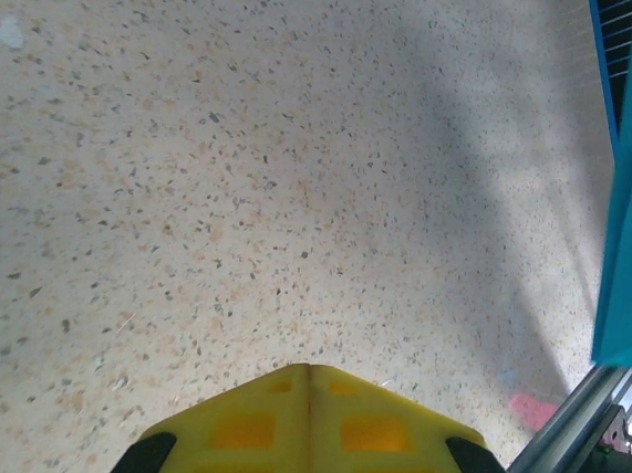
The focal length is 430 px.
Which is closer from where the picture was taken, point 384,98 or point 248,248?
point 248,248

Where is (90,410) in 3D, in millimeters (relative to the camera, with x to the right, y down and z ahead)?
(-74, 57, 139)

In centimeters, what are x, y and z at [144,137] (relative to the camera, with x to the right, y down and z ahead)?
(-6.4, -3.7, 15.8)

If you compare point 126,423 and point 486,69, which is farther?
point 486,69

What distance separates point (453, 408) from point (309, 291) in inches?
5.60

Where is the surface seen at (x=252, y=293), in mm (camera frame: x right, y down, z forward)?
(-27, 24, 185)

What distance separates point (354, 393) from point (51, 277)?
0.358 feet

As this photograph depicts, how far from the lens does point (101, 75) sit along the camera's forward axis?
15.0 centimetres

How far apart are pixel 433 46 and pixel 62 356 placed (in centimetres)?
28.6

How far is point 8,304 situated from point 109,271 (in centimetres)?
3.1

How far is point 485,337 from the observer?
31.0 centimetres

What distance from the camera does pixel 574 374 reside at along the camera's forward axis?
41.4 cm

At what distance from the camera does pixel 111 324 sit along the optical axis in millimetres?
145

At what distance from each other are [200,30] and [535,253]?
0.328 meters

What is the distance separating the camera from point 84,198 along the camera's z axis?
14.3 centimetres

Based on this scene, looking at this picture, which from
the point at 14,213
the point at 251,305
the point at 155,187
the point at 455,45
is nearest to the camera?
the point at 14,213

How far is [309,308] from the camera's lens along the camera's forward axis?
8.06 inches

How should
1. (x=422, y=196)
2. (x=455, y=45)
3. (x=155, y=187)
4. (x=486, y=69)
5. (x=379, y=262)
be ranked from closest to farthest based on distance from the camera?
(x=155, y=187) → (x=379, y=262) → (x=422, y=196) → (x=455, y=45) → (x=486, y=69)

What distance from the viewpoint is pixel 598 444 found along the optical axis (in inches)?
16.13

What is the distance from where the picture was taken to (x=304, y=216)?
0.682 feet

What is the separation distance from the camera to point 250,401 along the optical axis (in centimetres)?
7.4

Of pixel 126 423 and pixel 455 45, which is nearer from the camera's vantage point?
pixel 126 423

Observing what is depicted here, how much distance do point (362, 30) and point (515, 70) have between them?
0.676ft
